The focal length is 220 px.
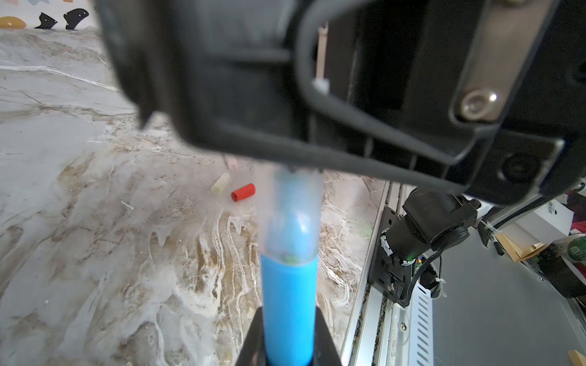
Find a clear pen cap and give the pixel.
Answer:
[292,219]

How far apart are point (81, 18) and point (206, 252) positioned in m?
0.583

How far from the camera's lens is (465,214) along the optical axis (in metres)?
0.304

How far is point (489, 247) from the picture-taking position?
1.960ft

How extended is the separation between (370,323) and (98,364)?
301 mm

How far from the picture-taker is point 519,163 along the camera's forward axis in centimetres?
6.2

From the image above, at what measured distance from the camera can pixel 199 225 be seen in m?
0.292

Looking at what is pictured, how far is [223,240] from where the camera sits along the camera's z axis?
0.962ft

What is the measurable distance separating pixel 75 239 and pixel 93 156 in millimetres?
118

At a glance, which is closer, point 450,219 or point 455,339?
point 450,219

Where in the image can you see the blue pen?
[289,305]

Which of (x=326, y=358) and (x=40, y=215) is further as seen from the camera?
(x=40, y=215)

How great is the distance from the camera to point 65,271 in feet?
0.675

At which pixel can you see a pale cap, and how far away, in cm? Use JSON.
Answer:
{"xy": [220, 183], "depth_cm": 35.3}

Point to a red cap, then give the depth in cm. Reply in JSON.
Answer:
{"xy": [243, 192], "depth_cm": 34.7}

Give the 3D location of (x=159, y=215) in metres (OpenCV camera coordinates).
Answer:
(-0.169, 0.038, 0.279)

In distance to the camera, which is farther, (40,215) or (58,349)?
(40,215)

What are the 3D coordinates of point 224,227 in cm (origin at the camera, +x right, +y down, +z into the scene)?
(-9.5, 5.8, 30.7)

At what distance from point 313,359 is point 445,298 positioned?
1.481 ft

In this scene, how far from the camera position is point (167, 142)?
36.4 cm

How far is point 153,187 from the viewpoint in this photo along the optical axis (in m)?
0.301
